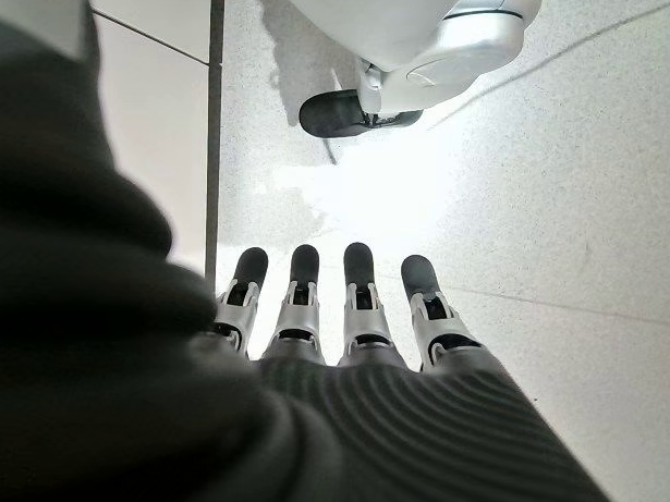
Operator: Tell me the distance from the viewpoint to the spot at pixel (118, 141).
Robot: 284 mm
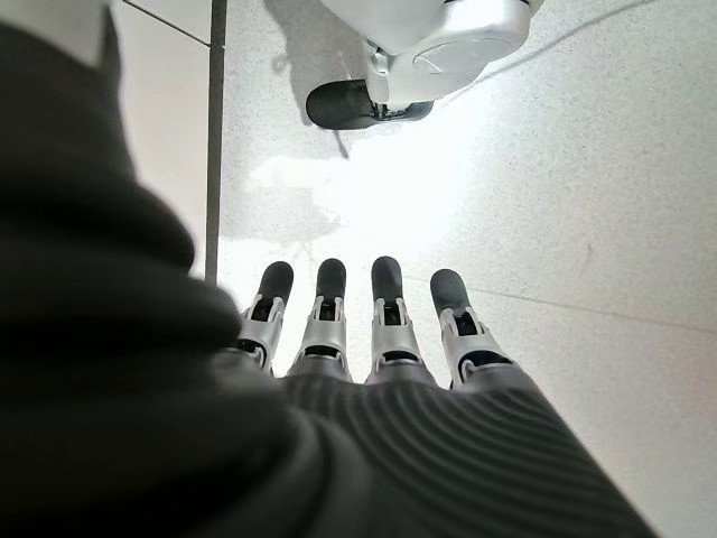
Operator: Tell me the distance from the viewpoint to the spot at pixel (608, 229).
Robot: 517 mm
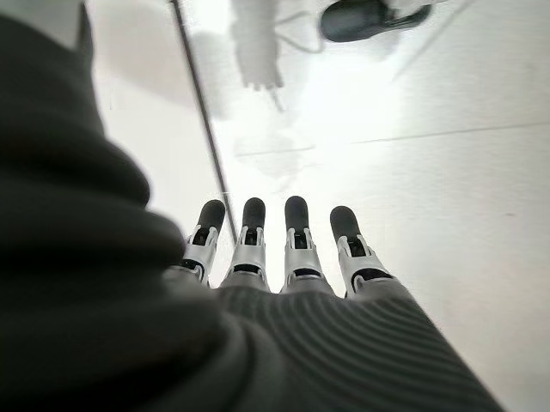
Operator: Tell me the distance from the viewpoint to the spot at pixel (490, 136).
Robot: 341 mm
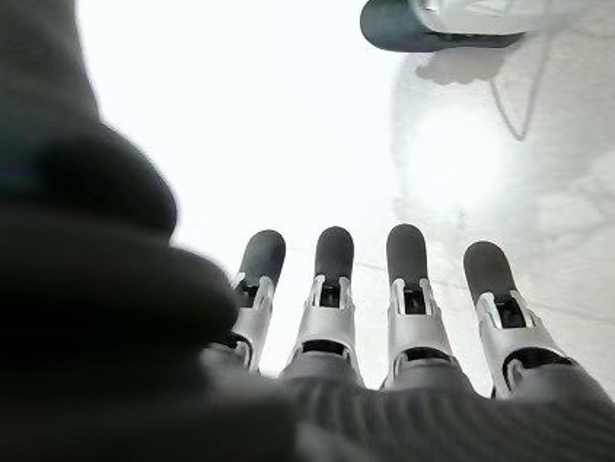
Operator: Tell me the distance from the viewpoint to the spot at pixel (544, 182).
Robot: 488 mm
